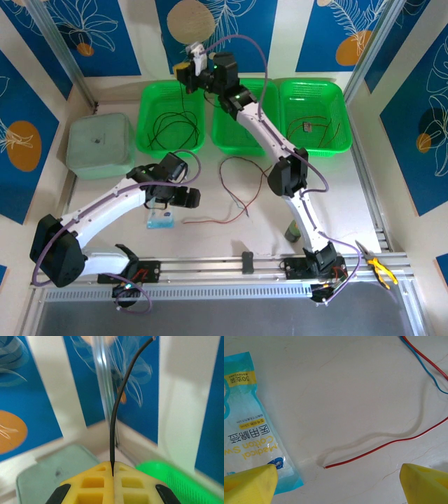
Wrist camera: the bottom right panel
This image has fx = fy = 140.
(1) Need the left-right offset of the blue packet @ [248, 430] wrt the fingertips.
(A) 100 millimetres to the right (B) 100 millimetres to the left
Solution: (B)
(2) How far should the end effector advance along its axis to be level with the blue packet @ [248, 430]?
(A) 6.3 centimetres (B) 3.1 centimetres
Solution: (A)
